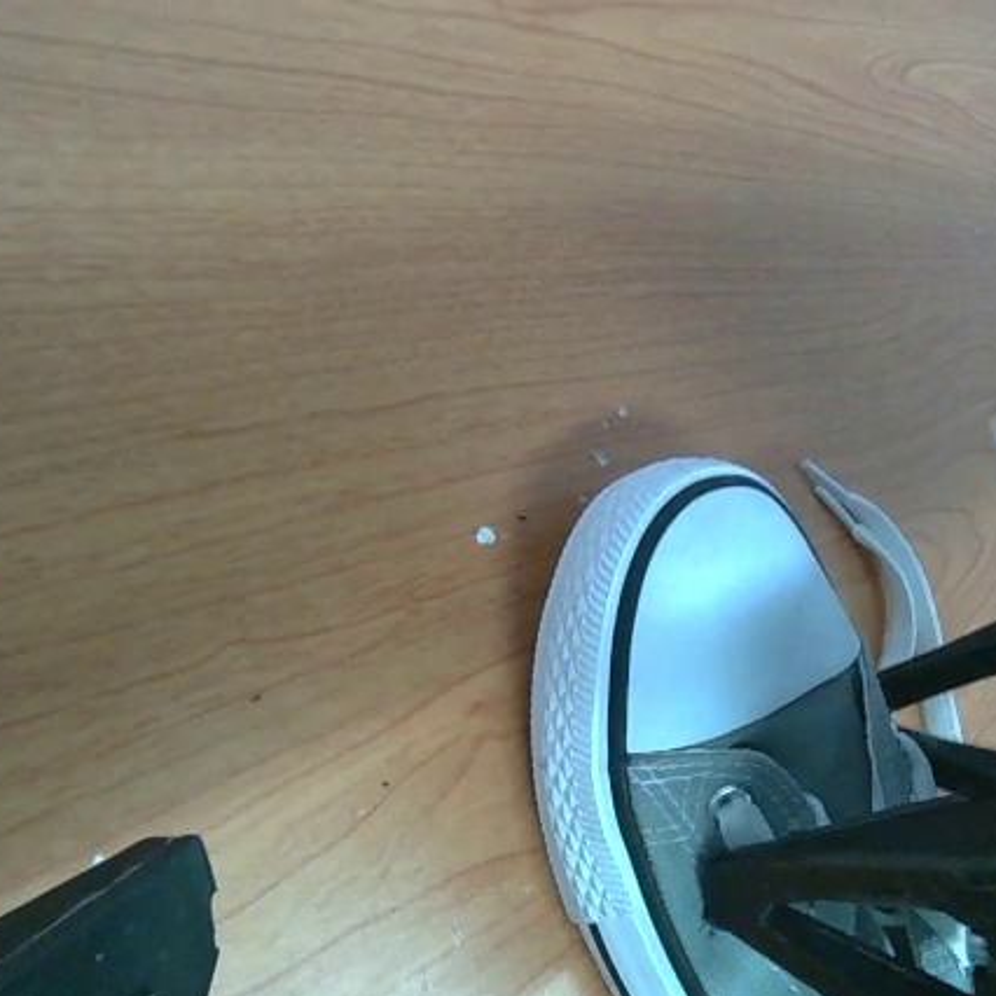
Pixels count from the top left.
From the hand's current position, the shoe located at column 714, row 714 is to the right.
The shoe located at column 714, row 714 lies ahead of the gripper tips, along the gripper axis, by 3.4 in.
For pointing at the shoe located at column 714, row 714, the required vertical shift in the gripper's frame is down.
